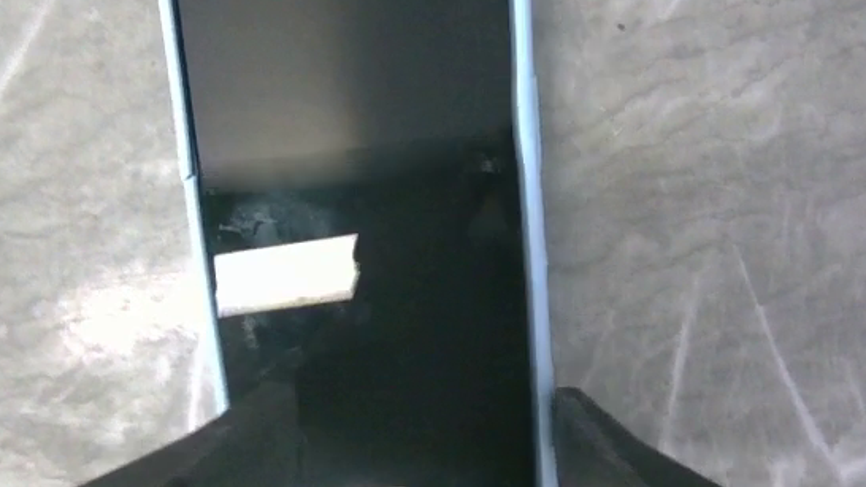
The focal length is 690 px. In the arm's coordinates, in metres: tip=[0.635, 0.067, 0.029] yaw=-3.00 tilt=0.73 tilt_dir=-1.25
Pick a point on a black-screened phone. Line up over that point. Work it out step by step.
Black-screened phone: at (365, 300)
Spot straight below the gripper: (423, 394)
Offset right in the image ≈ -0.013 m
Offset up in the image ≈ 0.021 m
Image right, in the arm's axes = (cos(yaw), sin(yaw)) = (cos(-3.00), sin(-3.00)) = (-0.990, -0.141)
Image up, in the arm's axes = (-sin(yaw), cos(yaw)) = (0.141, -0.990)
Move = offset right × image right + offset up × image up = -0.013 × (-0.990, -0.141) + 0.021 × (0.141, -0.990) = (0.016, -0.019) m
Target = tip + move = (0.635, 0.067) + (0.016, -0.019) = (0.651, 0.048) m
Length of the move = √(0.016² + (-0.019)²) = 0.025 m
Lined up already (within 0.02 m)? 0.025 ≥ 0.02, so no
